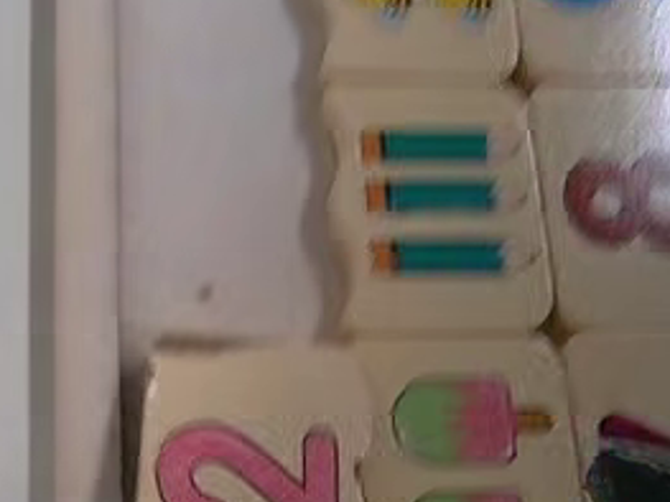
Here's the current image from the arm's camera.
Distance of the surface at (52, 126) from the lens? Depth: 134 mm.
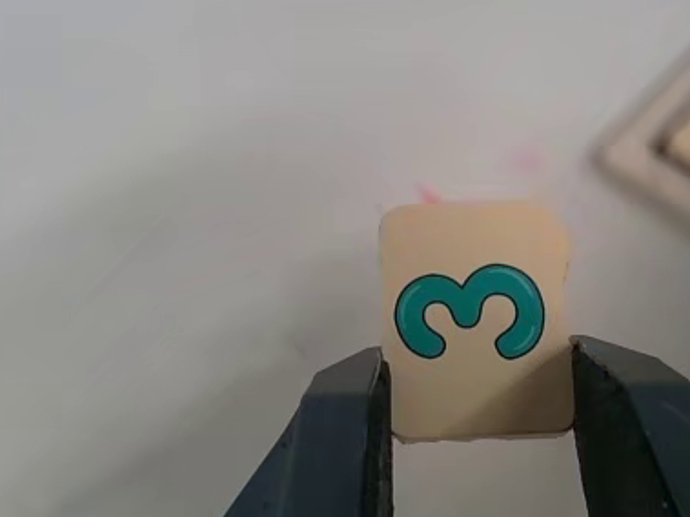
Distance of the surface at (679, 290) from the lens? Depth: 137 mm.
